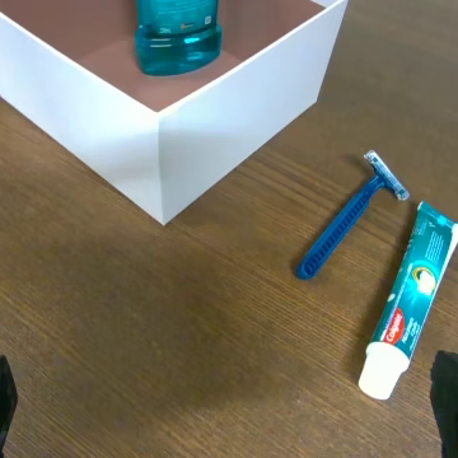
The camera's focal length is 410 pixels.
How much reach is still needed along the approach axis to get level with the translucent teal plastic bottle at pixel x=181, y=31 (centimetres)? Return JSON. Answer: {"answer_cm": 30.8}
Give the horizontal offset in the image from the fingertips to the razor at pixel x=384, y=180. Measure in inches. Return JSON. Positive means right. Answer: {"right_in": 5.0}
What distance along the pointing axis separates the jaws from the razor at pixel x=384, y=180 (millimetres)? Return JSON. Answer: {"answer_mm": 221}
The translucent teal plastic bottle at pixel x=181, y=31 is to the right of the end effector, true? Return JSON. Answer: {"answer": false}
